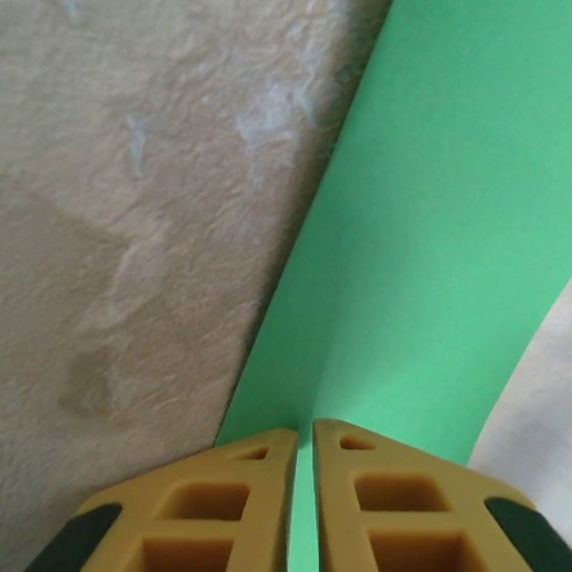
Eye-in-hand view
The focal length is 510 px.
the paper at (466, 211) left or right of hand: right
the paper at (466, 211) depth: 3.6 inches
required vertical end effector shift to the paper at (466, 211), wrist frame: 1.6 inches up
